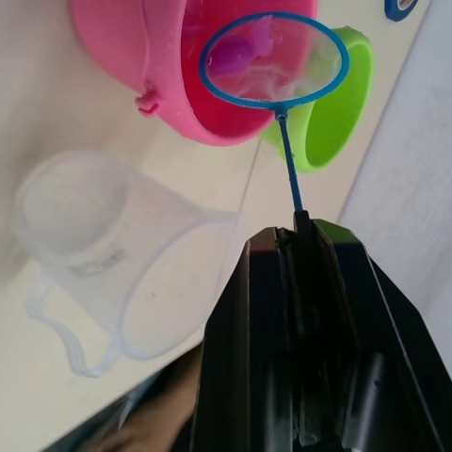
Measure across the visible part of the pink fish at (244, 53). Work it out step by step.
Physical span ≈ 1.6 cm
Opposite edges: (235, 36), (250, 63)
Span in pixels = √((250 - 235)² + (63 - 36)²) = 31 px
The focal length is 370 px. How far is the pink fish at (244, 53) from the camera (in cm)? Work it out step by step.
Distance from the camera = focal length · physical span / span in pixels = 370 · 1.6 / 31 = 19.1 cm
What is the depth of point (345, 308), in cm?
6.1
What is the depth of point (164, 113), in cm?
16.9
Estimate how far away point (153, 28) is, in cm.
14.1
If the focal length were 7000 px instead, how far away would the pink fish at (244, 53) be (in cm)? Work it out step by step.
Distance from the camera = focal length · physical span / span in pixels = 7000 · 1.6 / 31 = 361.3 cm
